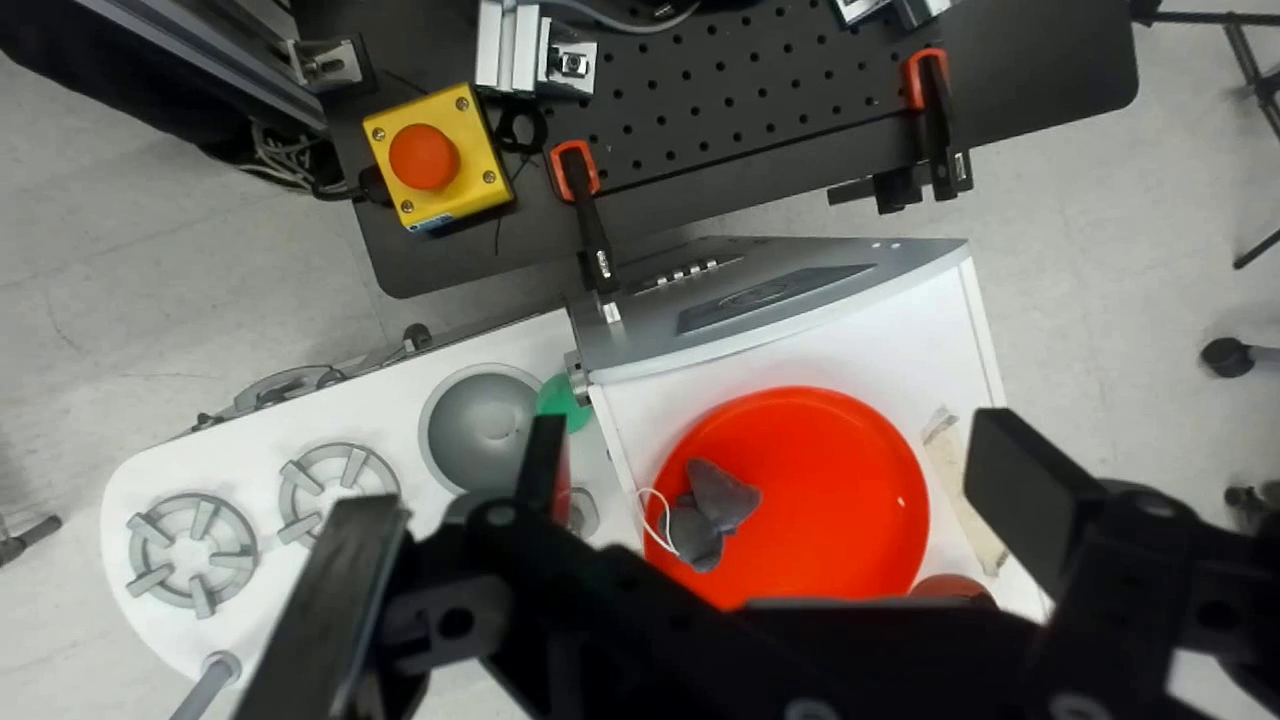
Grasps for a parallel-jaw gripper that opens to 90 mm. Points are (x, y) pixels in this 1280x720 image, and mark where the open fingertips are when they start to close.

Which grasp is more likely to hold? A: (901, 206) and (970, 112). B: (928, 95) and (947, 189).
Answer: A

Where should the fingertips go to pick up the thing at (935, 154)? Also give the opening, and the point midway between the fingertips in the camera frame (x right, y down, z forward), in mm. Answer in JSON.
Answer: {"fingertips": [[904, 130], [961, 120]], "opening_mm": 44, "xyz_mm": [217, -173, 540]}

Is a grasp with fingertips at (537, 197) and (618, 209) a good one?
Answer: Yes

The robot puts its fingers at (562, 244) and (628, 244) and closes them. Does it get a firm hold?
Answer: Yes

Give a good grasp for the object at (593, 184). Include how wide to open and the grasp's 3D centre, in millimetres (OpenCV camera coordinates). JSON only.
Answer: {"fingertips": [[560, 223], [618, 194]], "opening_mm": 47, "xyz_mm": [-35, -109, 529]}

